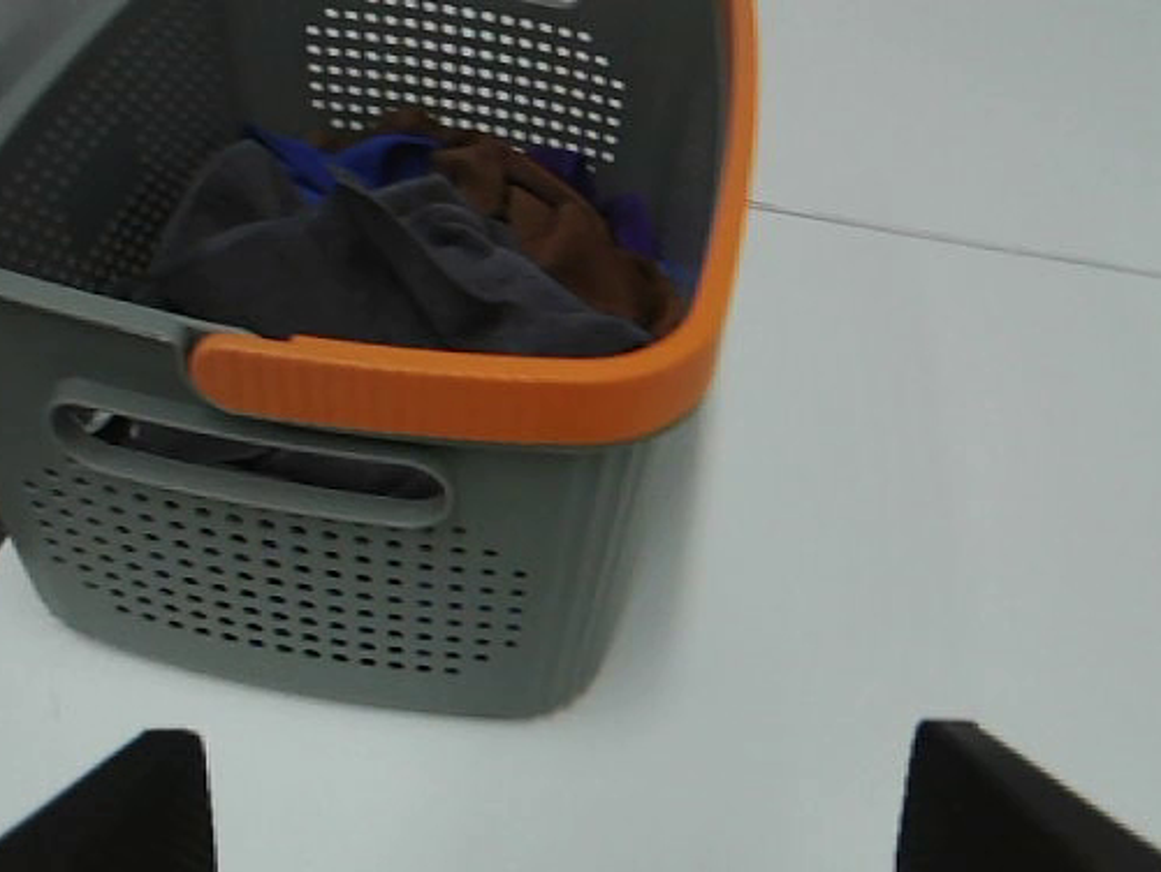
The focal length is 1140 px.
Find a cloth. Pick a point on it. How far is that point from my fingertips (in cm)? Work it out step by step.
Where the fingertips would meet: at (553, 806), depth ≈ 12.1 cm
Cloth: at (397, 265), depth ≈ 44.8 cm
Forward = object depth - fingertip depth = 44.8 - 12.1 = 32.7 cm
Right of the fingertips ≈ -6.1 cm
Down from the fingertips ≈ -12.6 cm
Distance = √(forward² + right² + down²) = √(32.7² + (-6.1)² + (-12.6)²) = 35.6 cm
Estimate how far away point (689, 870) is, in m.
0.421
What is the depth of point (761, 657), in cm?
48.9
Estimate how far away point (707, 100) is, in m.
0.487
